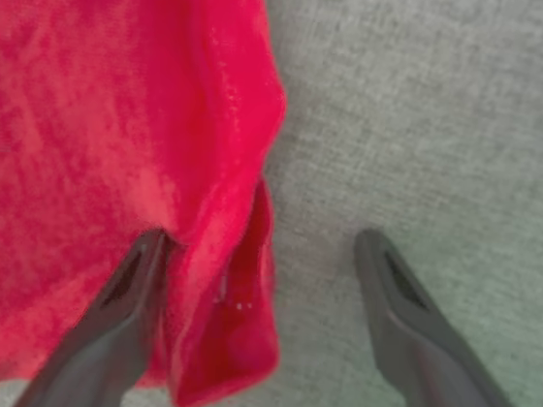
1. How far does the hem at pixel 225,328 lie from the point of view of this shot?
94 mm.
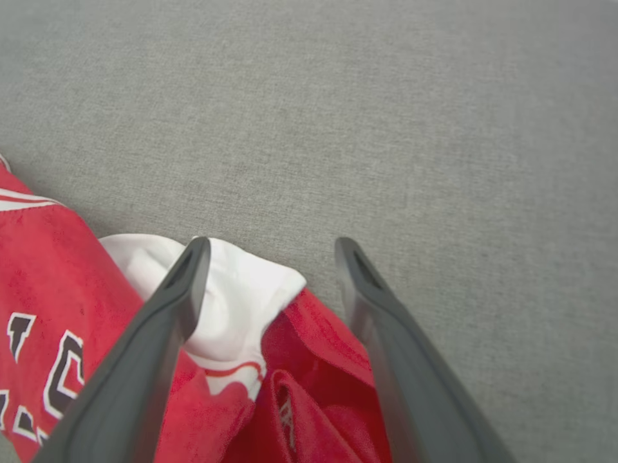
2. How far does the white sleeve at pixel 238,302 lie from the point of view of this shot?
152 mm.
